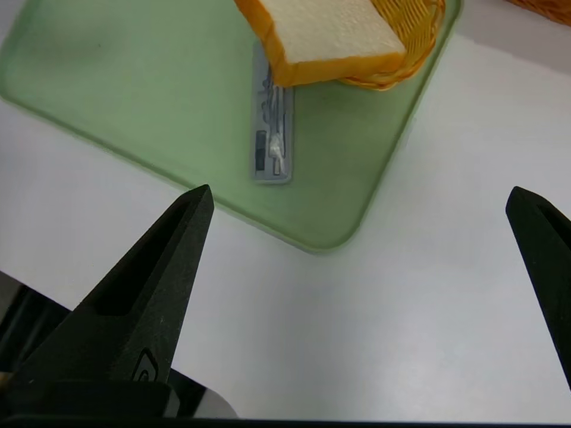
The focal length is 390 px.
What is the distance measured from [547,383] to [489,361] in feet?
0.152

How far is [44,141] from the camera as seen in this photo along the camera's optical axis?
0.386m

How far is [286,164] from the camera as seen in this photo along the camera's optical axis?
1.060ft

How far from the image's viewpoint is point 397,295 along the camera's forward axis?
308mm

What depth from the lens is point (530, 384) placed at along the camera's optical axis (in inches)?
11.03

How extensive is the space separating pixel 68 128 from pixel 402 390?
37.7 centimetres

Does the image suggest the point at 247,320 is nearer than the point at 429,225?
No

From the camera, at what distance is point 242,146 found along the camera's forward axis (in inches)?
13.66

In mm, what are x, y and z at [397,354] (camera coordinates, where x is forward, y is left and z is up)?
(303, -91, -114)

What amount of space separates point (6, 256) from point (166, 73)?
224mm

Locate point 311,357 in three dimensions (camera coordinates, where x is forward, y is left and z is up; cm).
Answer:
(31.6, -2.2, -11.8)

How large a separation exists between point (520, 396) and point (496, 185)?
0.168 meters

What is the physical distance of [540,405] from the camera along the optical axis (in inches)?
10.90

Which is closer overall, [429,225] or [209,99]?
[429,225]

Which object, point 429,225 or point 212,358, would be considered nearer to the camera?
point 429,225

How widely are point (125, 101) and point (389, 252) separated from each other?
0.911 ft

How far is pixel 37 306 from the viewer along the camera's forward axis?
0.496 meters

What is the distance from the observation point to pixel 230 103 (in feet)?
1.159

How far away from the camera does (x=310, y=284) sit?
1.060 feet

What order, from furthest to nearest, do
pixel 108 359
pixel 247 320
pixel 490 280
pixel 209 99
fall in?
pixel 209 99 > pixel 247 320 > pixel 490 280 > pixel 108 359

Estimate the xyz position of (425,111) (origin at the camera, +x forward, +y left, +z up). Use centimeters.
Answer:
(32.1, -12.1, 8.8)

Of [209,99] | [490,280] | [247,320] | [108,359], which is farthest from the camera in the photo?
[209,99]

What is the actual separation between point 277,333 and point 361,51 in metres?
0.230
